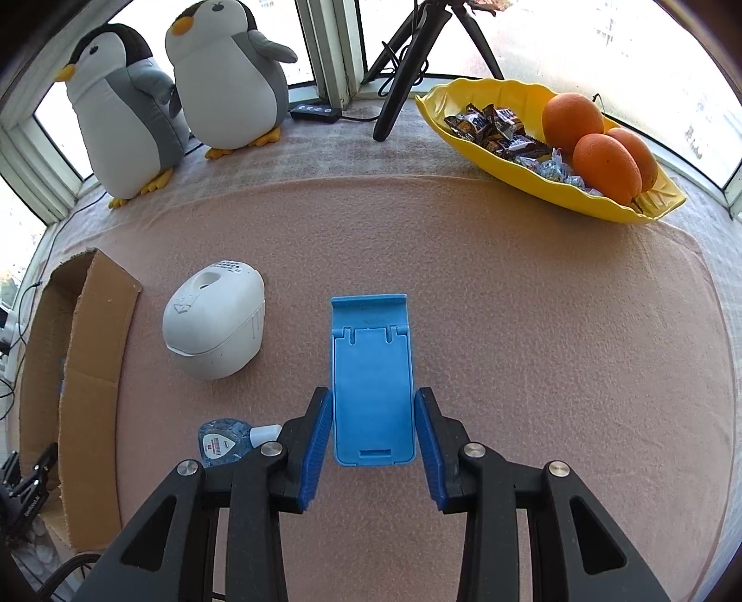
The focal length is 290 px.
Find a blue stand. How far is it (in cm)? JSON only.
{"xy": [371, 379], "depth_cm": 12.1}
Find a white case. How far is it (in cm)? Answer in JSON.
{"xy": [215, 319], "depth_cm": 12.7}
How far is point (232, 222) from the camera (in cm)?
22.1
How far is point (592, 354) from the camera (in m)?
0.15
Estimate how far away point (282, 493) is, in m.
0.06
